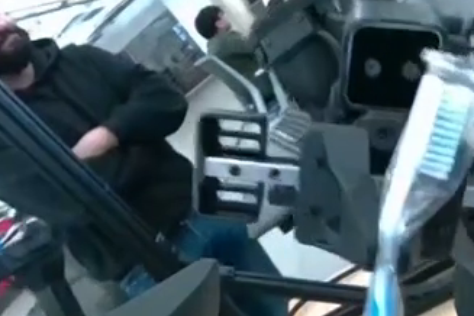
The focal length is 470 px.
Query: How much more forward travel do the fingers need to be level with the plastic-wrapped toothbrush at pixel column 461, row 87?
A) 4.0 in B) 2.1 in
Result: B)
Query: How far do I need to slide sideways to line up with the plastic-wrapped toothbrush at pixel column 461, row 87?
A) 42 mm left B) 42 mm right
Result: B)
